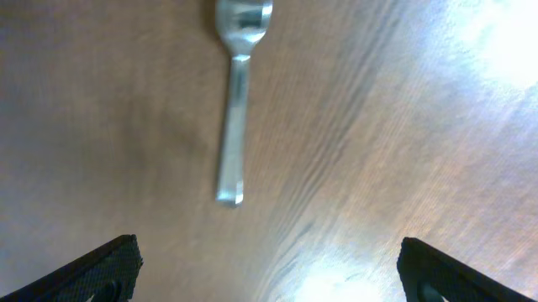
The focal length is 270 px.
Input: Suppose you drive the end effector forward by 20cm. Would you still come up short of the metal spoon?
Output: No
Input: Before approaching the metal spoon, how far must I move horizontally and vertically to be lined up? (Unit: cm) No need to be exact. Answer in a sentence.
Output: Correction is 1cm left and 8cm up.
